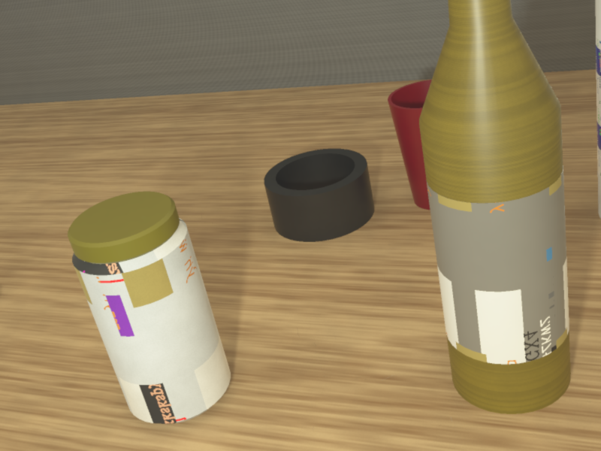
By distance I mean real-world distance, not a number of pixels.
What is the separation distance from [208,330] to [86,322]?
0.635 feet

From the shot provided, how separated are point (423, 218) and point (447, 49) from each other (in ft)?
1.07

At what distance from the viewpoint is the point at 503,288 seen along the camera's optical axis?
1.459 feet

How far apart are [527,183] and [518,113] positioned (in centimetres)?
3.8

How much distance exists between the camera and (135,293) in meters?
0.48

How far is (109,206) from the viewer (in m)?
0.52

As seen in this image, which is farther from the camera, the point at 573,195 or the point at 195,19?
the point at 195,19

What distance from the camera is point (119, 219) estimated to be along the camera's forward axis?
498 mm

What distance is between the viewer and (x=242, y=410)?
21.33 inches

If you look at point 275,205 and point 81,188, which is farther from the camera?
point 81,188

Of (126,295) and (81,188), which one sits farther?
(81,188)

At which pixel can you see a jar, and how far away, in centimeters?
(150, 306), 49.1 centimeters

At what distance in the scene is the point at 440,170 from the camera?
428 millimetres

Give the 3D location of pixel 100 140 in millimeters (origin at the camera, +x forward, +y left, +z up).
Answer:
(1080, 274, 117)

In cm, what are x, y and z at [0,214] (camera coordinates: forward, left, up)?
(92.1, 35.0, 1.3)

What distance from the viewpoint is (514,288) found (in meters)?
0.44

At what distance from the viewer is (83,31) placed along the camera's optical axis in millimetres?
1193

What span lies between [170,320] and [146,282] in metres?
0.03
